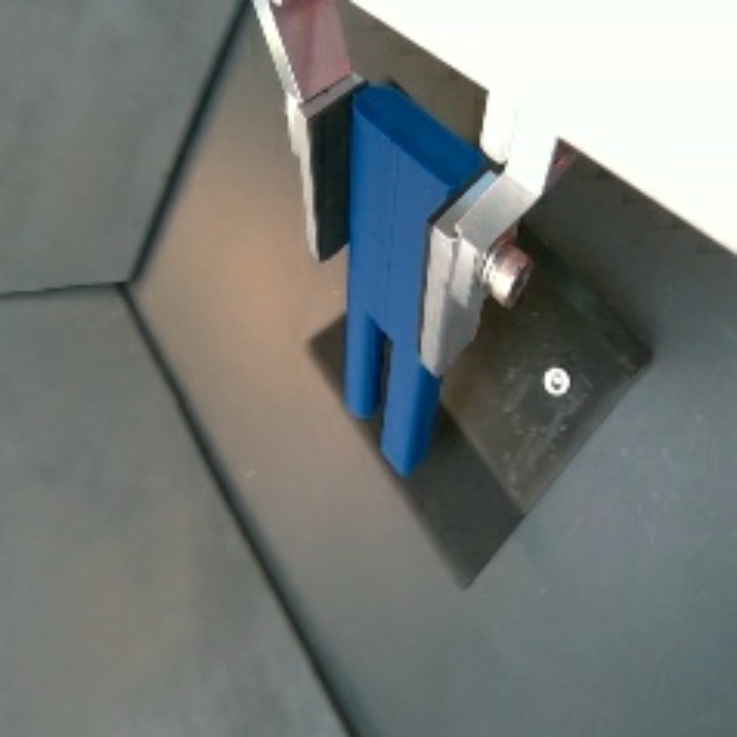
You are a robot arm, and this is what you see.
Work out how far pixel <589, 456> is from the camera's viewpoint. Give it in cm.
about 21.9 cm
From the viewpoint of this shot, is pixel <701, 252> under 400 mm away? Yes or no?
yes
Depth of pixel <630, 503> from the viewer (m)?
about 0.211 m
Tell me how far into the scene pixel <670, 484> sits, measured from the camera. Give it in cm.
about 20.3 cm
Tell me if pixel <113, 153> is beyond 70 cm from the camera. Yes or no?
no
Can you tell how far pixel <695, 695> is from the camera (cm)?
about 20.0 cm
